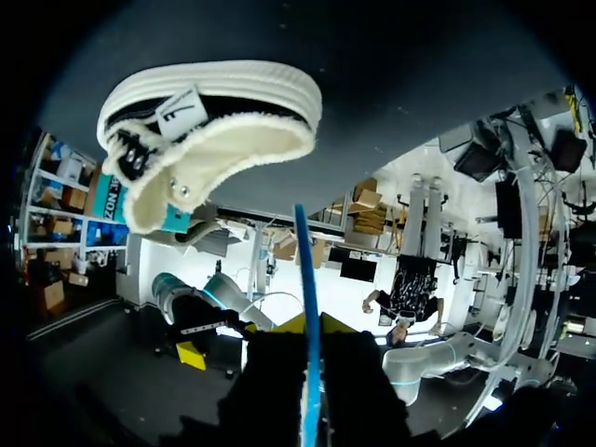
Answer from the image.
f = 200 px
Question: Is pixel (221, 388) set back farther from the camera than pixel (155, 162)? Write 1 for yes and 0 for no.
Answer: 1

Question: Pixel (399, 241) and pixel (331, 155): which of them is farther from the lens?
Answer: Pixel (399, 241)

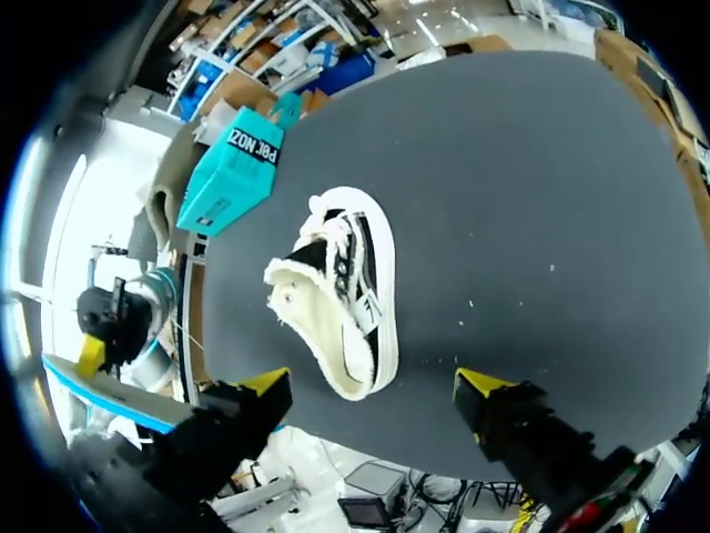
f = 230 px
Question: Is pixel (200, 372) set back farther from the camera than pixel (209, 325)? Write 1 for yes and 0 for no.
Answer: 1

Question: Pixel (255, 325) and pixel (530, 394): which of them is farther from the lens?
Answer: Pixel (255, 325)

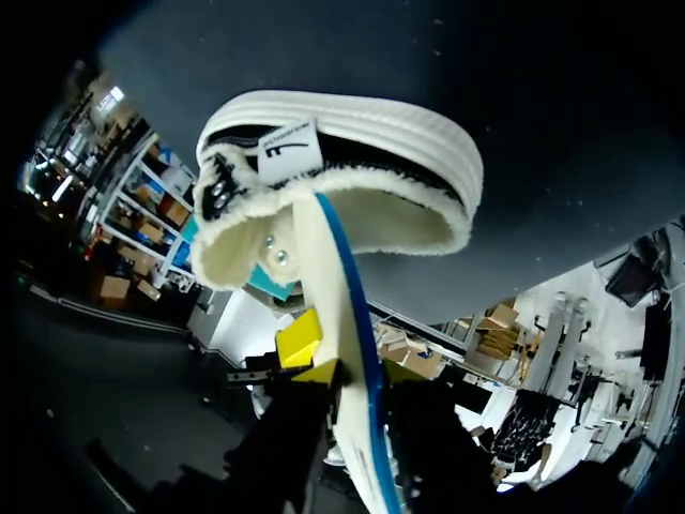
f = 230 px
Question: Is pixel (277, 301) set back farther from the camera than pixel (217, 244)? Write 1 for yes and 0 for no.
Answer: 1

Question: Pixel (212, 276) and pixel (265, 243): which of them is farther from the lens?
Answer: Pixel (265, 243)

